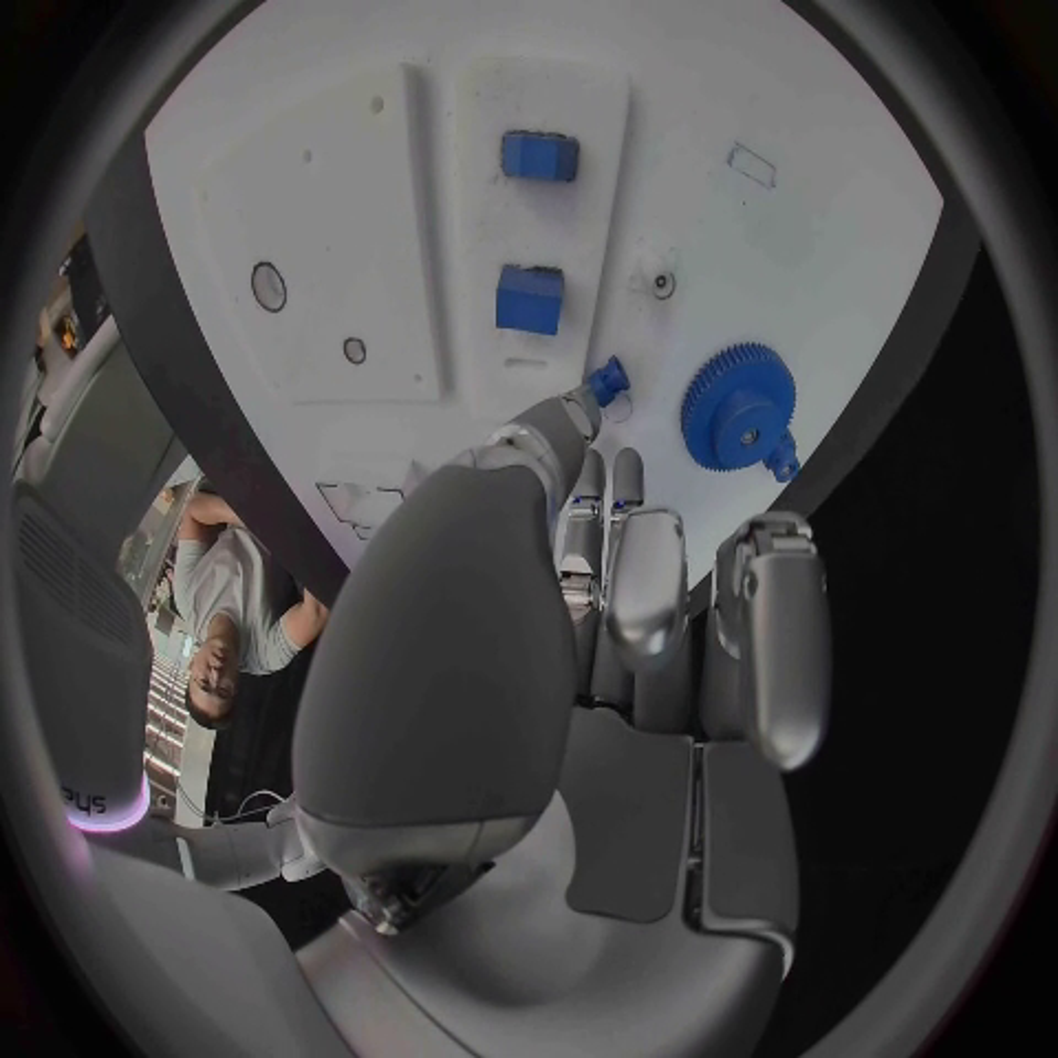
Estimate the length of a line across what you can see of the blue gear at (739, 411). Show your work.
Physical size ≈ 5.0 cm
Edge pixels: (739, 344), (739, 468)
Size in pixels = 468 − 344 = 124 px
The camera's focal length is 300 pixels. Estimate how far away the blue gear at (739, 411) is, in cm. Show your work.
Depth = focal length × physical size / size in pixels = 300 × 5.0 / 124 = 12.1 cm
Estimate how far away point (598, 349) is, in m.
0.119
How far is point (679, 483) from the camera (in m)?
0.172
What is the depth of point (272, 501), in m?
0.225
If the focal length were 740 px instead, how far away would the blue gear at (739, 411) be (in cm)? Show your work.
Depth = focal length × physical size / size in pixels = 740 × 5.0 / 124 = 29.8 cm
